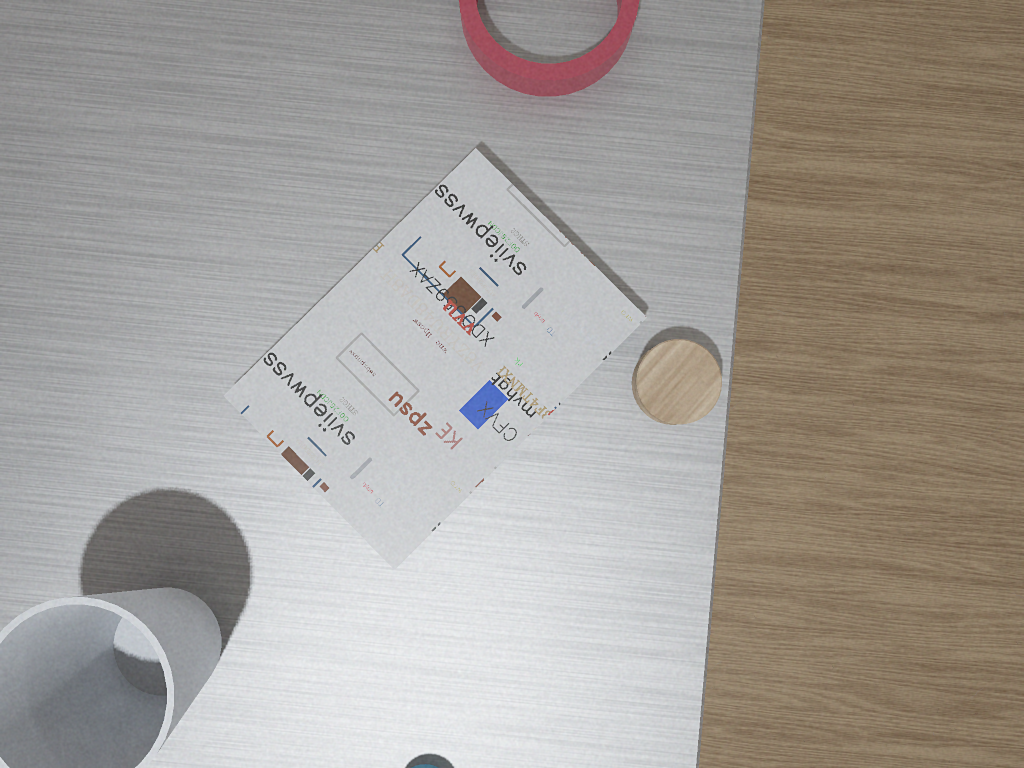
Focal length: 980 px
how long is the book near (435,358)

18 cm

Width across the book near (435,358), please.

12 cm

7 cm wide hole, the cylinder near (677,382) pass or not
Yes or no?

yes

